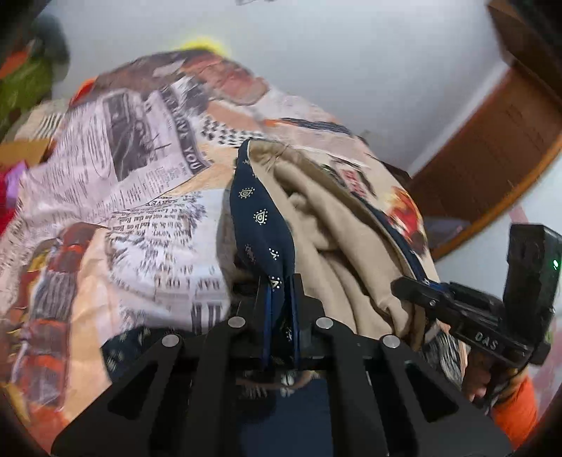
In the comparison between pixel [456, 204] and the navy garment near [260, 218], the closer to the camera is the navy garment near [260, 218].
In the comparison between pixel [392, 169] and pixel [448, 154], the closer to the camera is pixel [448, 154].
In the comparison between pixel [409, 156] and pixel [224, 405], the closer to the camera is pixel [224, 405].
